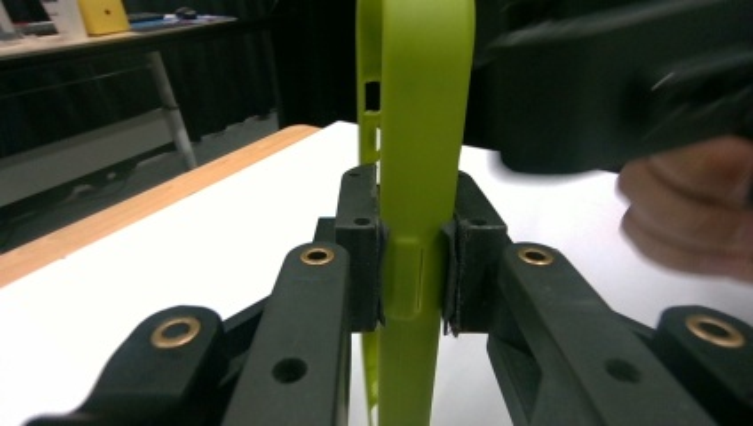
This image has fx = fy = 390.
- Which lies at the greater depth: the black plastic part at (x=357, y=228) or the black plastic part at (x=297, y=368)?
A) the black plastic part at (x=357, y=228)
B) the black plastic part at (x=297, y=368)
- A) the black plastic part at (x=357, y=228)
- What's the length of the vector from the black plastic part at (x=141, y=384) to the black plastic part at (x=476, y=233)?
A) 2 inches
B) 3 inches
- B) 3 inches
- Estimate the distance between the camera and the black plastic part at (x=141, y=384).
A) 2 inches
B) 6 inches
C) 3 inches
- A) 2 inches
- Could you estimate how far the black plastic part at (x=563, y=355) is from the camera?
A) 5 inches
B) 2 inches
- B) 2 inches
